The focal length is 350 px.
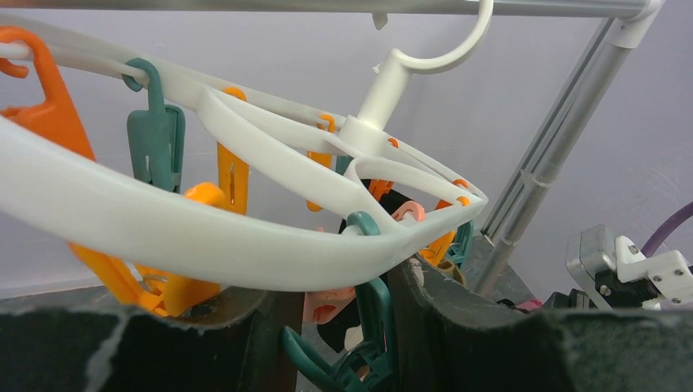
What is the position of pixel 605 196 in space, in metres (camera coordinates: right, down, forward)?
(0.457, -0.002, 0.633)

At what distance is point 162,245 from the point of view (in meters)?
0.07

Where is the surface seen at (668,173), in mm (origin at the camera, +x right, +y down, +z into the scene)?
(492, -37, 545)

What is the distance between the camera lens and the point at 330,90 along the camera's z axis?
533 mm

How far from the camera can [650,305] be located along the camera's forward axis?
18.8cm

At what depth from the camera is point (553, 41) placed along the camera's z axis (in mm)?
608

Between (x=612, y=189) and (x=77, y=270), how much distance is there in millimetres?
932

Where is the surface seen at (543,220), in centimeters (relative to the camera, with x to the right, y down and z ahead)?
(41.0, 5.1, 75.3)

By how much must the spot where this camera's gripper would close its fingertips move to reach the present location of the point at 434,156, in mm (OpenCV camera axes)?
(161, -98, 536)

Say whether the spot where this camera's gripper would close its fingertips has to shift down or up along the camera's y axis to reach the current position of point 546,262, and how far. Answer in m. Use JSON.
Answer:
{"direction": "down", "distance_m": 0.122}

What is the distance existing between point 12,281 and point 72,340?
74.4 cm

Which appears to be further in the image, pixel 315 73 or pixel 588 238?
pixel 315 73

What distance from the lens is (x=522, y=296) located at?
738mm

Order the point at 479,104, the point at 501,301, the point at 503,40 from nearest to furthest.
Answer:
1. the point at 503,40
2. the point at 479,104
3. the point at 501,301

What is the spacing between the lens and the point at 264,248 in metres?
0.08

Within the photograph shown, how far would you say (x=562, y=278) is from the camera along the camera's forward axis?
2.368ft

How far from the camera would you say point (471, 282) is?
29.20 inches

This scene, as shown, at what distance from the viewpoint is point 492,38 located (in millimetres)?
567

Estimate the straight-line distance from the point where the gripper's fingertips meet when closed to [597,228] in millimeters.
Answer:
178

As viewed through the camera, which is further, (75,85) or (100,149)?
(100,149)

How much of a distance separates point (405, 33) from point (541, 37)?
10.14 inches

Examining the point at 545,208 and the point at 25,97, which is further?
the point at 545,208

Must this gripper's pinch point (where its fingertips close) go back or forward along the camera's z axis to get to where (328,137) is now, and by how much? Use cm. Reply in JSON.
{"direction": "forward", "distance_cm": 2.0}

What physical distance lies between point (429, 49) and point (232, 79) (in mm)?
297

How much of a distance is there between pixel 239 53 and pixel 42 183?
451 mm

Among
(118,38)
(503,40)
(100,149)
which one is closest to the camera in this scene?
(118,38)

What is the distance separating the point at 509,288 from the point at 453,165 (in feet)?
0.95
